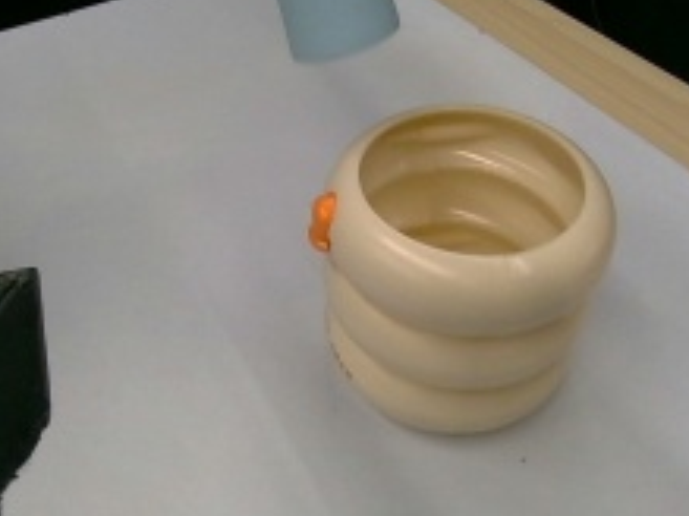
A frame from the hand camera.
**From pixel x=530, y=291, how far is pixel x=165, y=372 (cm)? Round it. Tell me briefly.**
Roughly 17 cm in a straight line.

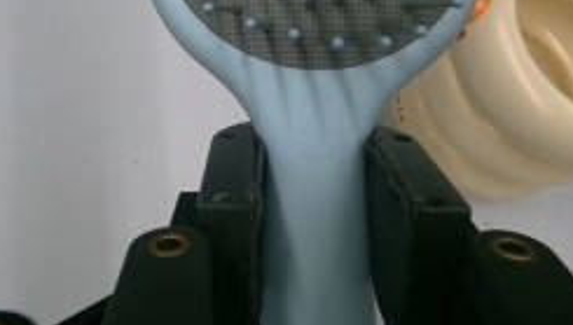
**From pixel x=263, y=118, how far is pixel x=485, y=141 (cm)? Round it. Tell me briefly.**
Roughly 17 cm in a straight line.

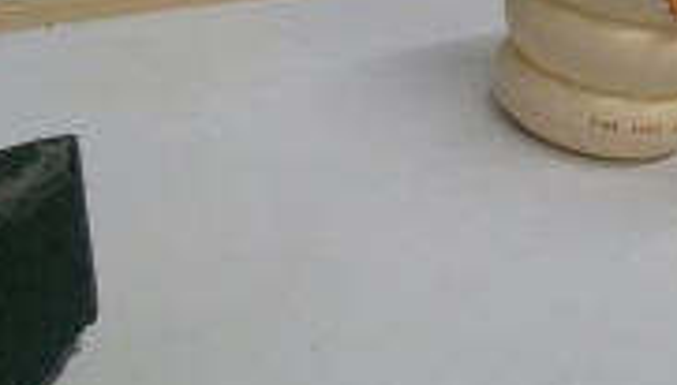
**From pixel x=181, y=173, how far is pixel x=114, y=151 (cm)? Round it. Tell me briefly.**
Roughly 3 cm in a straight line.

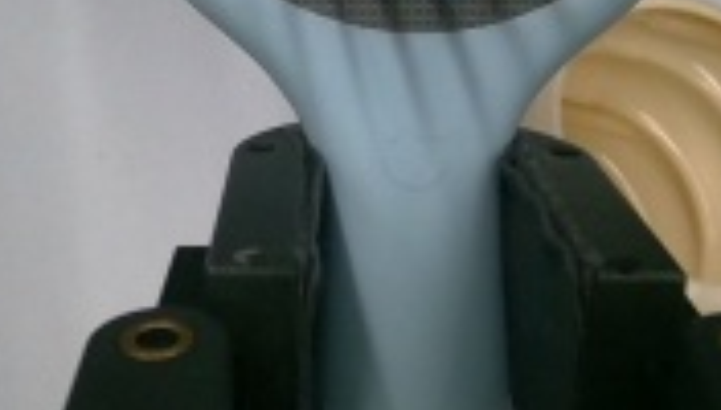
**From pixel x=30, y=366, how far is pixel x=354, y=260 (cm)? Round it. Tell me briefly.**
Roughly 21 cm in a straight line.

